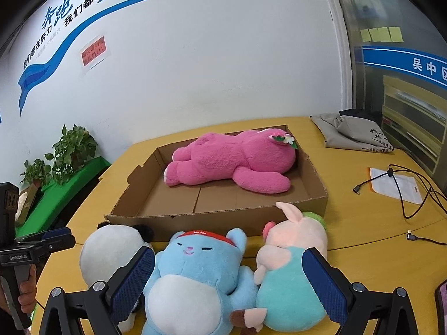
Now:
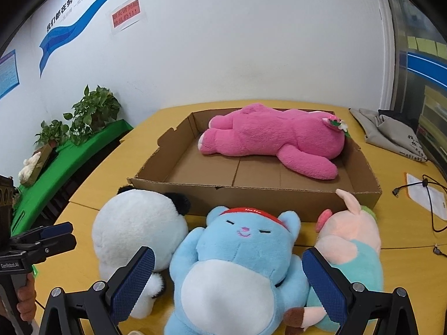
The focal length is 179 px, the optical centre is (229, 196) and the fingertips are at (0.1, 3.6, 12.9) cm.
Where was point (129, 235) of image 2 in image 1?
[105, 263]
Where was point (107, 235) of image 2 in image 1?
[89, 264]
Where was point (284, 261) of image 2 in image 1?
[227, 272]
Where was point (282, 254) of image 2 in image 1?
[223, 266]
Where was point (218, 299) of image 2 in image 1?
[173, 306]
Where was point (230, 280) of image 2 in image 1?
[180, 290]
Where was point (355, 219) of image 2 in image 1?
[293, 226]
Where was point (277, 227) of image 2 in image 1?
[219, 244]
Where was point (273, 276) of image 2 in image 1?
[219, 285]
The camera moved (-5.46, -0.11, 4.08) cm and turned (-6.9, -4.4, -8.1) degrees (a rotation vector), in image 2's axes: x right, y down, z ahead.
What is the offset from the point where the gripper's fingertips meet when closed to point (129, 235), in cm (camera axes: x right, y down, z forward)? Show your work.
Same point in image 1: (105, 263)
Lens distortion: too large to triangulate
Estimated depth: about 18.7 cm
Right of the camera: about -11.9 cm
Down from the camera: about 4.7 cm
From the fingertips = (right, down, depth) - fingertips = (-11.9, 4.7, 18.7) - (0.1, 3.6, 12.9) = (-12.0, 1.1, 5.8) cm
Between the fingers? no
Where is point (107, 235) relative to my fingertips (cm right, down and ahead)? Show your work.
Same point in image 1: (89, 264)
Lens distortion: too large to triangulate
Estimated depth: about 18.2 cm
Right of the camera: about -15.2 cm
Down from the camera: about 4.9 cm
From the fingertips = (right, down, depth) - fingertips = (-15.2, 4.9, 18.2) - (0.1, 3.6, 12.9) = (-15.3, 1.3, 5.3) cm
Between the fingers? no
